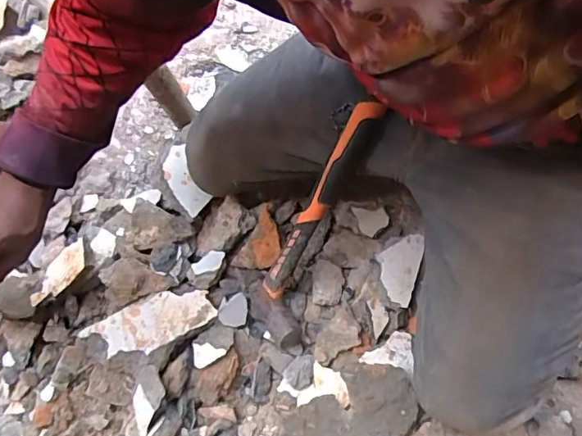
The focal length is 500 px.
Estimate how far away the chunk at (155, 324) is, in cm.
66.0
